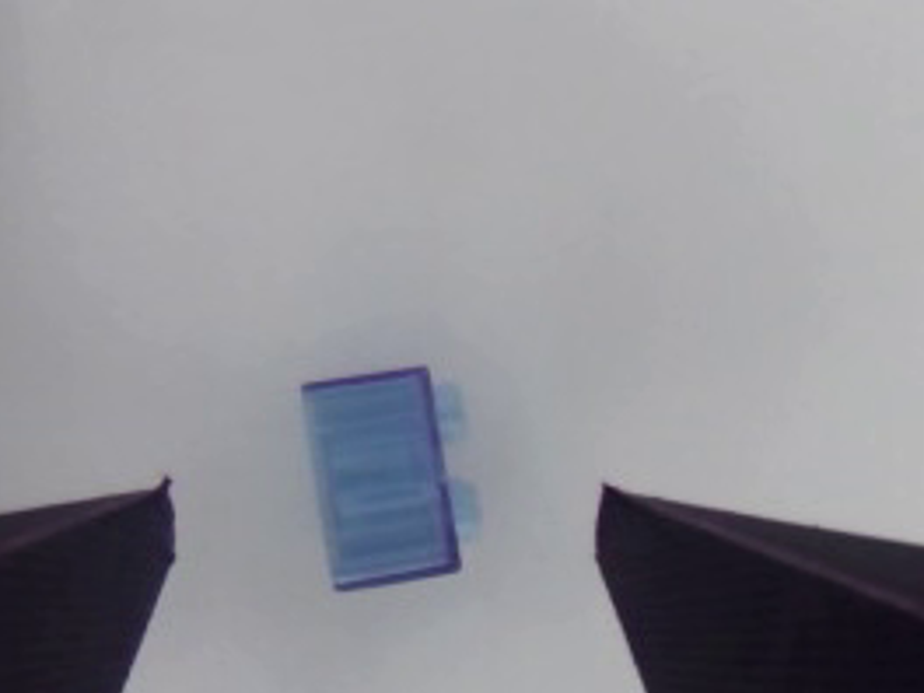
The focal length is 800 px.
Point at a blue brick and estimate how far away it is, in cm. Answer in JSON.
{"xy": [383, 474], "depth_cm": 11.5}
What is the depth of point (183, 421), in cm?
14.5
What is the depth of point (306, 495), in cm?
14.4
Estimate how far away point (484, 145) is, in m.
0.155
